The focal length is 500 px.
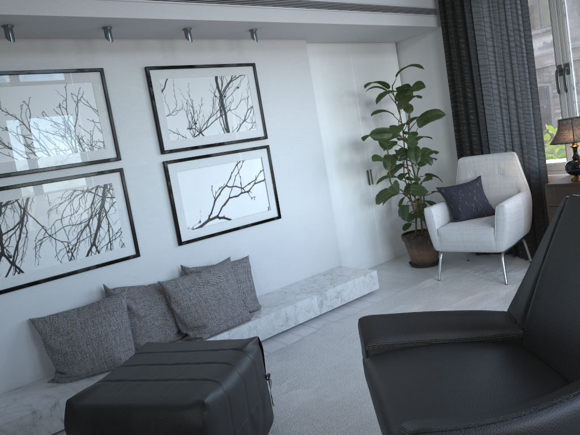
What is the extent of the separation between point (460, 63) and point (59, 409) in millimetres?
3544

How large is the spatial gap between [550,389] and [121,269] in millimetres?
2248

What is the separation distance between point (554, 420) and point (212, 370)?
1104mm

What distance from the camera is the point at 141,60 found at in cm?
297

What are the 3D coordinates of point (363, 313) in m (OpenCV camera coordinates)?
(0.47, 0.74, 3.18)

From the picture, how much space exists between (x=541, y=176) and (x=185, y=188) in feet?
8.20

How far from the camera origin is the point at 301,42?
372 centimetres

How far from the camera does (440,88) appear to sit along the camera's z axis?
426 cm

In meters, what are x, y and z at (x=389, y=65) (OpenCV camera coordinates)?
(0.89, -1.17, 4.47)

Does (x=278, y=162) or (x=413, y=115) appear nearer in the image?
(x=278, y=162)

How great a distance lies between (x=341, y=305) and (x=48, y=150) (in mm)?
2054

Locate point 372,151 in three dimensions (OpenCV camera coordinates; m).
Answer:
(0.71, -0.39, 4.30)

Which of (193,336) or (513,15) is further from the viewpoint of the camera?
(513,15)

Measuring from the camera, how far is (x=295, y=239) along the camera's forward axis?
364 cm

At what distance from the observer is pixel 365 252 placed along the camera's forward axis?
4.22 metres

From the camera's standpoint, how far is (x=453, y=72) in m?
4.03

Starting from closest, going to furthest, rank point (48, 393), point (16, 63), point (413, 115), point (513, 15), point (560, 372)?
point (560, 372), point (48, 393), point (16, 63), point (513, 15), point (413, 115)

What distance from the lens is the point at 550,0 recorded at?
11.3 feet

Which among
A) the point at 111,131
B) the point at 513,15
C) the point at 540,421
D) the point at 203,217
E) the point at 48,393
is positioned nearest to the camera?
the point at 540,421

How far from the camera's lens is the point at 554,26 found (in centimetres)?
346

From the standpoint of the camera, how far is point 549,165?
12.1ft

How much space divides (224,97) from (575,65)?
7.89ft

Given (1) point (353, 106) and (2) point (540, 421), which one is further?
(1) point (353, 106)
